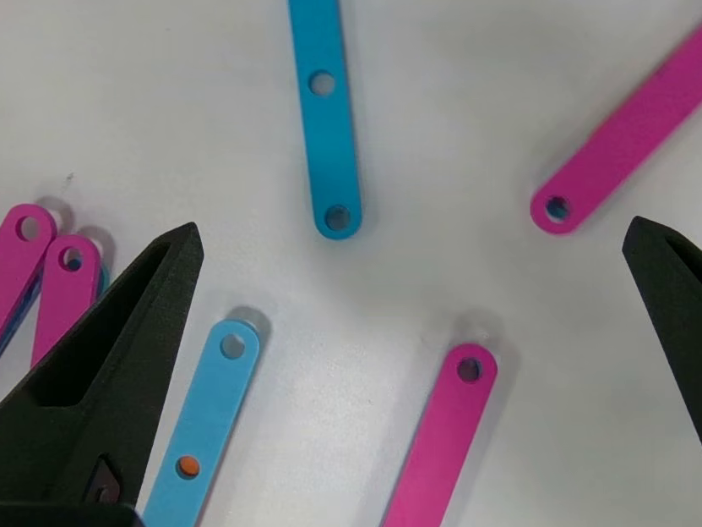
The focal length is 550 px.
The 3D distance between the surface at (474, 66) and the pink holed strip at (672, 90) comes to 71 millimetres.
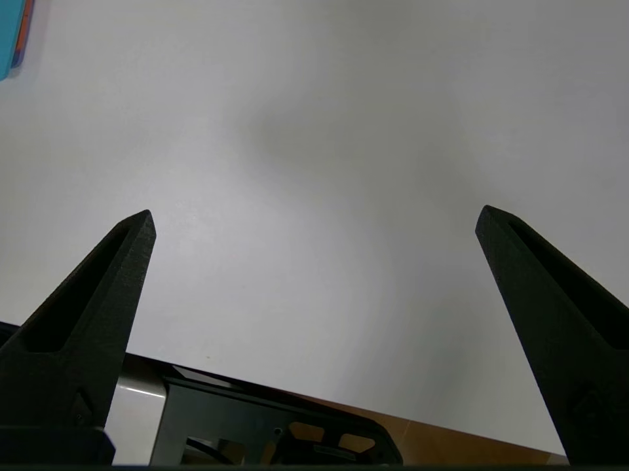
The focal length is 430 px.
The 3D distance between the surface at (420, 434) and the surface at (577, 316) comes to 323 millimetres.
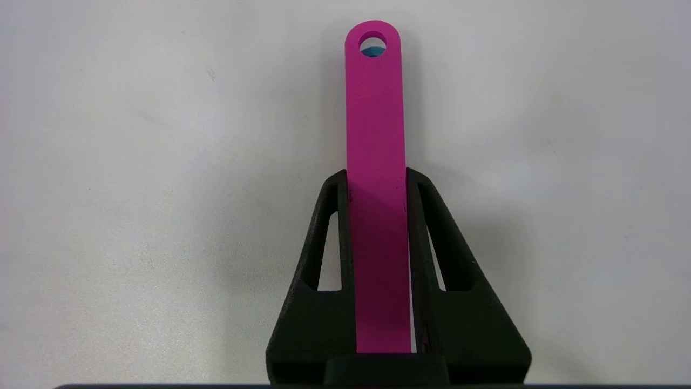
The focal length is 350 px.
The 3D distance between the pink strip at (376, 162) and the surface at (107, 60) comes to 104 millimetres.
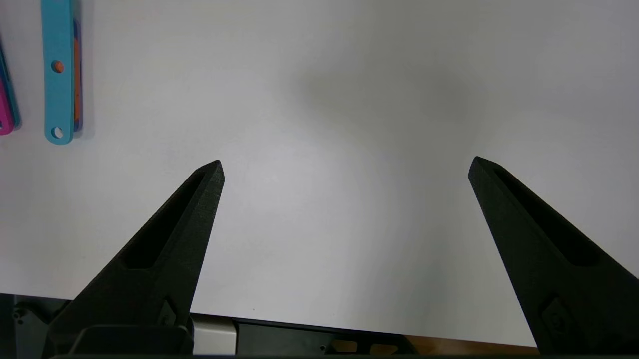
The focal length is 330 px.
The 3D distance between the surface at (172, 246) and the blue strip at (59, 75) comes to 244 millimetres.
